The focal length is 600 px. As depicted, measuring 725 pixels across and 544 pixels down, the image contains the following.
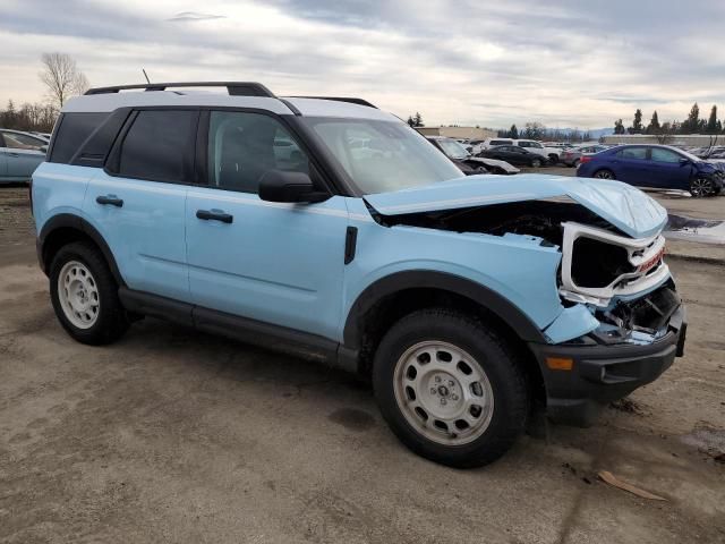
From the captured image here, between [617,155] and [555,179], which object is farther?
[617,155]

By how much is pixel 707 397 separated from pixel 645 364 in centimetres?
159

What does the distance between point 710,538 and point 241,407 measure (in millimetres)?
2498

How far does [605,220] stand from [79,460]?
2882 mm

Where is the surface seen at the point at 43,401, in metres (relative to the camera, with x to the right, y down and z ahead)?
(-1.97, 0.80, 3.68)

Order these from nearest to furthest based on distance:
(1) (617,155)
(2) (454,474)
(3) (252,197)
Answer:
(2) (454,474) < (3) (252,197) < (1) (617,155)

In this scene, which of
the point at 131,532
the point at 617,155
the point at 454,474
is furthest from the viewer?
the point at 617,155

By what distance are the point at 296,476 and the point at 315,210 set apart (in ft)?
4.50

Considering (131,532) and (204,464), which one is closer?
(131,532)

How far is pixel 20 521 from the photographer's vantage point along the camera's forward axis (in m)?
2.54

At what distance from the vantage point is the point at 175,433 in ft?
10.9

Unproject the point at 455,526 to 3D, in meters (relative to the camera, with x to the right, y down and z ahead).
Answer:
(0.40, 1.09, 2.56)

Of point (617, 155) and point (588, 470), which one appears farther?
point (617, 155)

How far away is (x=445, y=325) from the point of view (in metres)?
2.84

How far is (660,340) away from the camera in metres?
2.76

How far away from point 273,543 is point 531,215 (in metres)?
2.21

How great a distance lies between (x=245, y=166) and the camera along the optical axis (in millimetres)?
3604

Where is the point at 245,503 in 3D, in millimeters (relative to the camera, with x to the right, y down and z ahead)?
(-531, 1048, 2693)

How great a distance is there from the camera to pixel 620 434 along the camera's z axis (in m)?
3.37

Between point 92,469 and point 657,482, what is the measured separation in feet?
9.11

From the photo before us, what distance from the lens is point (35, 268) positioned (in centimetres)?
712

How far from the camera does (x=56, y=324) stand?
5117 millimetres

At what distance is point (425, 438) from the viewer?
302 cm
